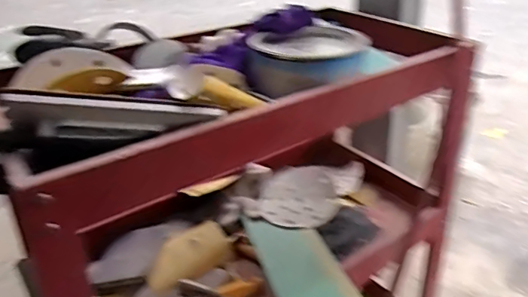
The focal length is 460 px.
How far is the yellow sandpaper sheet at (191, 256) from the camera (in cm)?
75.8
